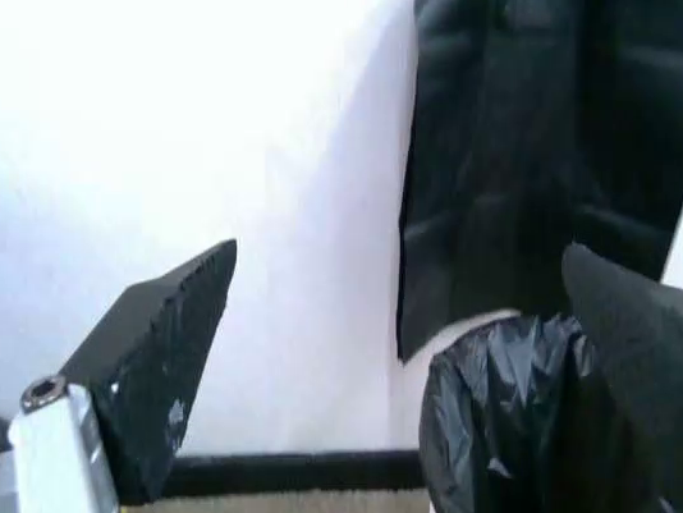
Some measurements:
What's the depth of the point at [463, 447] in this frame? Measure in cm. It's 33.9 cm away.
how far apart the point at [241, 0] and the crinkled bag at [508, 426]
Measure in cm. Just about 37.3 cm.
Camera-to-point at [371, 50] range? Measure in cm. 38.9 cm from the camera.
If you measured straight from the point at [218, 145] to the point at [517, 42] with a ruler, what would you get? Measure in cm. I'd say 29.4 cm.
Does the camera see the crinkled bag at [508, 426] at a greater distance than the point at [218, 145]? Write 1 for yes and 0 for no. 0
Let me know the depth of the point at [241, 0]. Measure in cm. The depth is 37.5 cm.
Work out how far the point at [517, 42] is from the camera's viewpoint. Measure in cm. Its depth is about 36.9 cm.
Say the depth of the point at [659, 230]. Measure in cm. Depth: 37.9 cm.
